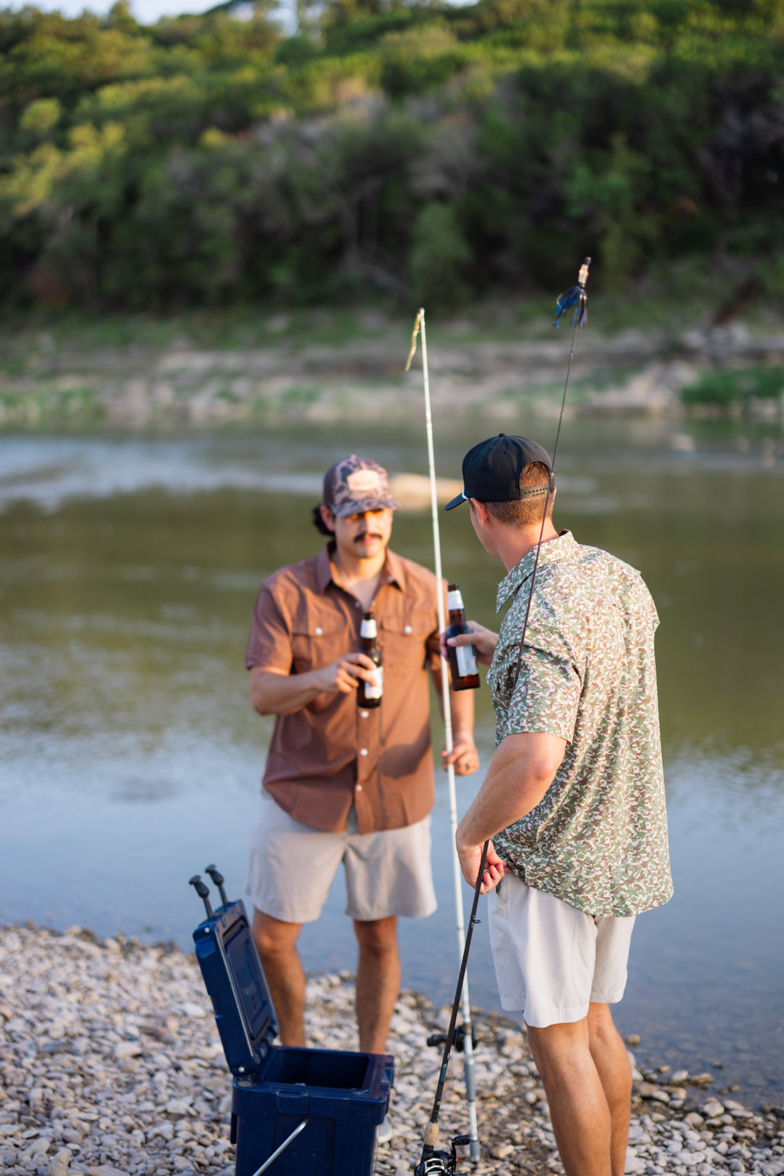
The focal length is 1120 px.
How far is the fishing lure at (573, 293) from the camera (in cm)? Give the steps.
Opposite edges: (586, 257), (582, 327)
Actual span ≈ 18.9 cm
Span in the image = √((586 − 582)² + (327 − 257)²) = 70 px
Depth = focal length × actual span ÷ span in the image = 1120 × 18.9 ÷ 70 = 302.4 cm
